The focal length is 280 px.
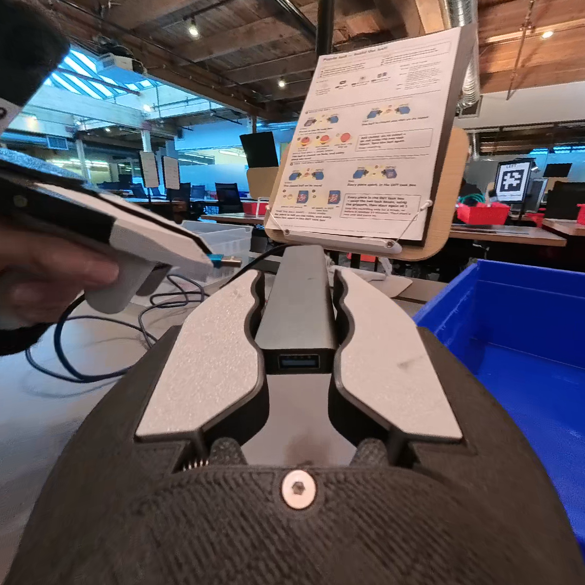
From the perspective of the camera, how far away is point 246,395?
7.1cm

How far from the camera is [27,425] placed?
0.22m

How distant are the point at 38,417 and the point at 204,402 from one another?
246 mm

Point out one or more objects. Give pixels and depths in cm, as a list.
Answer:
- stand (359, 142): 52.0 cm
- grey hub (299, 304): 11.9 cm

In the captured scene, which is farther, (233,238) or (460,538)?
(233,238)

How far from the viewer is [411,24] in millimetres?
3283

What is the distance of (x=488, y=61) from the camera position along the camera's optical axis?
484.6 centimetres

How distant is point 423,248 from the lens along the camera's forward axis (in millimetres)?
436

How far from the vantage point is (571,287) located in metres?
0.30

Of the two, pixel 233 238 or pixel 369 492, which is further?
pixel 233 238

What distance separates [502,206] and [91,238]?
2.06 meters

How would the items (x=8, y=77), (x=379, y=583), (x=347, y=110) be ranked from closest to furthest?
(x=379, y=583)
(x=8, y=77)
(x=347, y=110)

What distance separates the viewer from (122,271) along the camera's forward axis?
164mm

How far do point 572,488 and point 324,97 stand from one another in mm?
683

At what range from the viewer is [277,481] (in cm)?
5.1

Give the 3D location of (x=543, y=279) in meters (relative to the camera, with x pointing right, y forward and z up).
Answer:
(0.281, 0.310, 0.015)

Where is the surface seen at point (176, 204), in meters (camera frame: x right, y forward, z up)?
(-1.436, 3.567, 1.099)

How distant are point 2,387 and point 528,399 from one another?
47.2 centimetres
